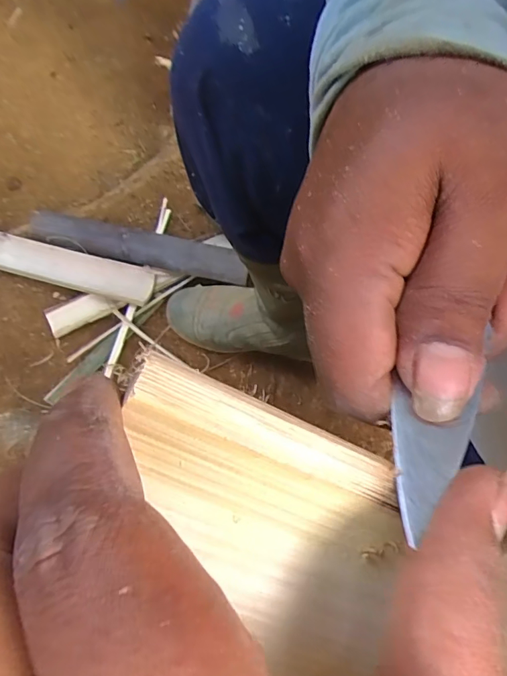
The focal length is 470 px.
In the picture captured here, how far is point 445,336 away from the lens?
0.120m

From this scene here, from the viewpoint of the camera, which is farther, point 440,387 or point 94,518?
point 440,387

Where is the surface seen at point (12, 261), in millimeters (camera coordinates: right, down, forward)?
(-413, -130, 802)

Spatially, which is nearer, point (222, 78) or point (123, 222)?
point (222, 78)

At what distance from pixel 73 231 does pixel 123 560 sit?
0.830 metres

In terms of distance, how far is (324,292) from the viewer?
12.5 cm

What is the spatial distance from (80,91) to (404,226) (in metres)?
1.157

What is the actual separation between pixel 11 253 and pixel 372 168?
824 mm

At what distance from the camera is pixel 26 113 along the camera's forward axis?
0.999 meters

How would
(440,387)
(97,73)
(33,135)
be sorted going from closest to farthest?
1. (440,387)
2. (33,135)
3. (97,73)

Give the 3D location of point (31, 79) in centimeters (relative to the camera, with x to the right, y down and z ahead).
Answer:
(-49.0, -57.2, 103.6)

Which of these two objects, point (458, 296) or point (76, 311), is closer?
point (458, 296)

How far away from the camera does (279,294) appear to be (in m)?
0.500

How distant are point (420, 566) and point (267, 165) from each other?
0.278m

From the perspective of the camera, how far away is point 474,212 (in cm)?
11.6

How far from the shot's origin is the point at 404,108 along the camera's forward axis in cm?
12.0

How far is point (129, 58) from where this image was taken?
1108 millimetres

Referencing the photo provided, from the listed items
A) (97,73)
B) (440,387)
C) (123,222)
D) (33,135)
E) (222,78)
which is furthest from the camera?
(97,73)

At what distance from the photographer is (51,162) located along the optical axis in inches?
37.83

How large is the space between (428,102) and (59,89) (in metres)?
1.151

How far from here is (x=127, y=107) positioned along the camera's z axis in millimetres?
1014

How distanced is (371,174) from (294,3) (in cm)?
22.5

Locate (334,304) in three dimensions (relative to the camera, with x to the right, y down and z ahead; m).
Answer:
(0.022, -0.009, 0.124)
